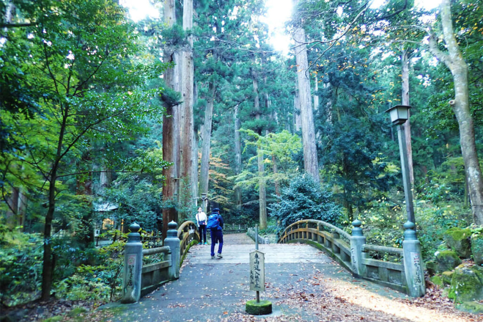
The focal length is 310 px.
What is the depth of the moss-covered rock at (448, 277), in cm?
579.7
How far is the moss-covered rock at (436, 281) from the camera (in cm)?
601.2
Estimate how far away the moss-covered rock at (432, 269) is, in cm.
636.7
